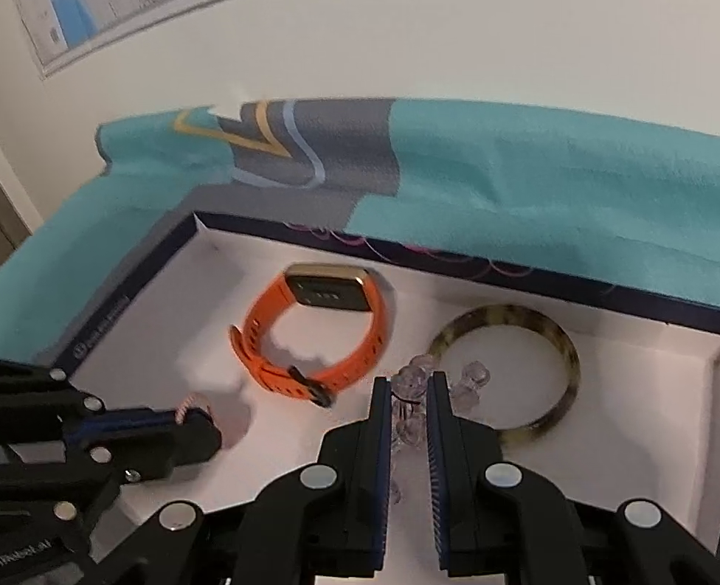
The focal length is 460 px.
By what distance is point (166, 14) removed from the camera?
322 mm

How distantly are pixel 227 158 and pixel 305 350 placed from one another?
0.250 meters

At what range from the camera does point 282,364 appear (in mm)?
203

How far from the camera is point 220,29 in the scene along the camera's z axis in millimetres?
307

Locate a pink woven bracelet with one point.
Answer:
(192, 403)

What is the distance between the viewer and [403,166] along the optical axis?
0.287 m

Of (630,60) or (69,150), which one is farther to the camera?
(69,150)

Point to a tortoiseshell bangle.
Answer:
(514, 359)

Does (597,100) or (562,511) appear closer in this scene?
(562,511)

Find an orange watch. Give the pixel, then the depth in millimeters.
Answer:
(322, 333), 210 millimeters

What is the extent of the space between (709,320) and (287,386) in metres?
0.168

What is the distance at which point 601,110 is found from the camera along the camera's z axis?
0.208 metres

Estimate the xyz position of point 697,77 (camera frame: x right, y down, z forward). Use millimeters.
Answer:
(168, -110, 162)

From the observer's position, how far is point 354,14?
0.247 m

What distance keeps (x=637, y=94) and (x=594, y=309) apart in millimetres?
128

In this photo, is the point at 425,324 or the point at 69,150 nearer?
the point at 425,324

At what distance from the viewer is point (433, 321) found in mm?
195

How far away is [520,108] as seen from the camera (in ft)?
0.758

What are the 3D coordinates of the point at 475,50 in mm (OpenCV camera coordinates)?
(63, -138, 226)

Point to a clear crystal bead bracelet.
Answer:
(422, 396)

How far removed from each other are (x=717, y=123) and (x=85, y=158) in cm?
81.2
